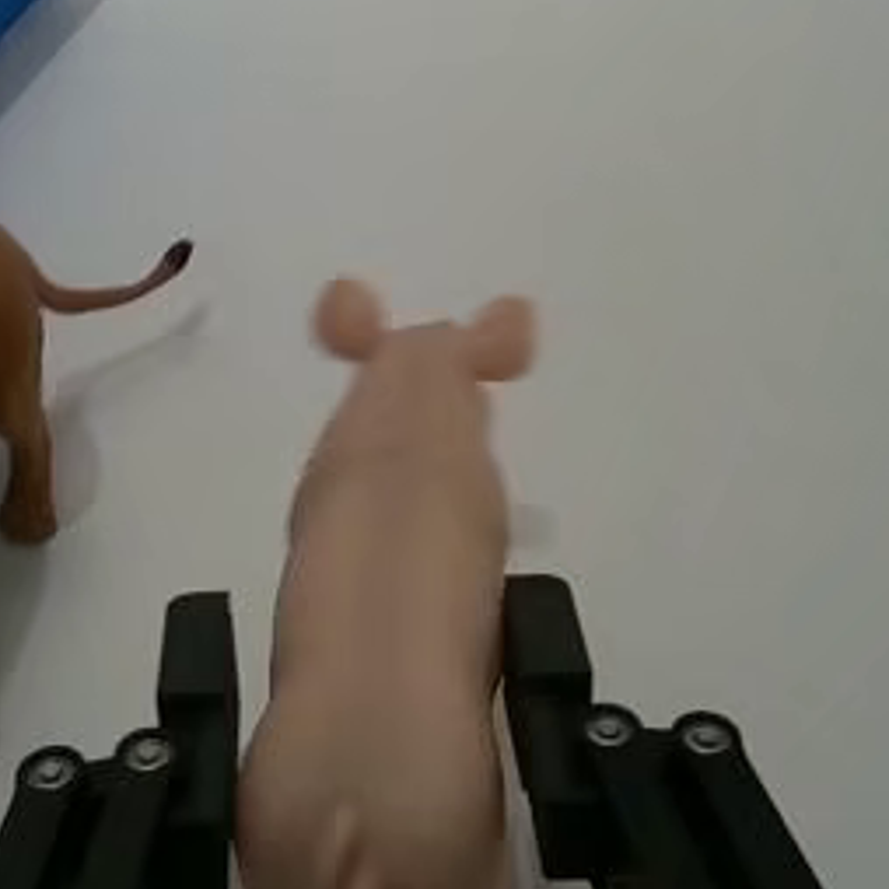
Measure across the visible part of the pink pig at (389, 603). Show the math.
True size ≈ 2.6 cm
Endpoints: (279, 598), (499, 608)
Apparent size = √((499 − 279)² + (608 − 598)²) = 220 px
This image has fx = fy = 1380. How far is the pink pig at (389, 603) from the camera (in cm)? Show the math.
Depth = focal length × true size ÷ apparent size = 1380 × 2.6 ÷ 220 = 16.3 cm
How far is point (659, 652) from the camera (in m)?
0.206
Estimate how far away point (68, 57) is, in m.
0.309
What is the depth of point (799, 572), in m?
0.215
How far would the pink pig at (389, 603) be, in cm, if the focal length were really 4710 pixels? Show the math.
Depth = focal length × true size ÷ apparent size = 4710 × 2.6 ÷ 220 = 55.7 cm
